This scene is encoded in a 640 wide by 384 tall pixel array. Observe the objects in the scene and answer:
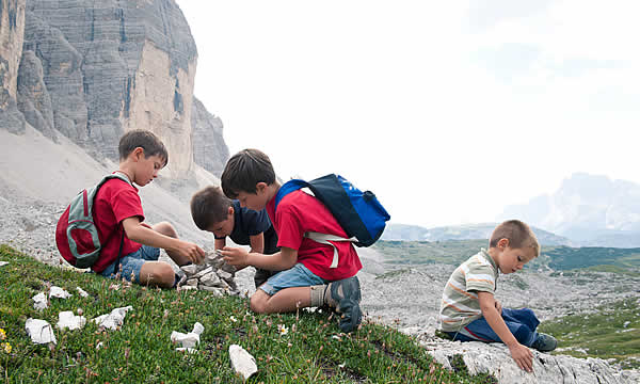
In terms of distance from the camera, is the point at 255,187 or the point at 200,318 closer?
the point at 200,318

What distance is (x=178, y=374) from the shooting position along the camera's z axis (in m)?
3.84

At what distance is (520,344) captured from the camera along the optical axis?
6.77m

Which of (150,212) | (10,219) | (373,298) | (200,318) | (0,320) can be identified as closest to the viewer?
(0,320)

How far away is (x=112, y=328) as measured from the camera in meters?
4.56

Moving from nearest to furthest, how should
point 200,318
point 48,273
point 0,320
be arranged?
1. point 0,320
2. point 200,318
3. point 48,273

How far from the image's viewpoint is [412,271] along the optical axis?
51219 millimetres

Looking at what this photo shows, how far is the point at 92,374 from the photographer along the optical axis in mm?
3492

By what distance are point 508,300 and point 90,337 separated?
5356 cm

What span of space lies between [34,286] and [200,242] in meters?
58.4

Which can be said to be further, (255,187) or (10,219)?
(10,219)

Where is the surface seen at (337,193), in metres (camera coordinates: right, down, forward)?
(0.30, 0.03, 6.31)

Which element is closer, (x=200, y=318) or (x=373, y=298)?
(x=200, y=318)

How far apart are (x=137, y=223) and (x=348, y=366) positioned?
14.0 feet

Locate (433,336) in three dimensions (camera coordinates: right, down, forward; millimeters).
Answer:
(2366, 3011, 7801)

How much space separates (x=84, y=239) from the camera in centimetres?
699

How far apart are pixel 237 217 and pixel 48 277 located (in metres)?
3.72

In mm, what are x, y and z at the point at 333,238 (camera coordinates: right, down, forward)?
(224, 778, 6281)

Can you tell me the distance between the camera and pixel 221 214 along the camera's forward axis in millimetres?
8047

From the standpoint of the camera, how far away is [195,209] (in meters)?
7.86

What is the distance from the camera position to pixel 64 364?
366 cm

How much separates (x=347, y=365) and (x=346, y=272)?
5.64 feet

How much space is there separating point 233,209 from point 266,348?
415 centimetres
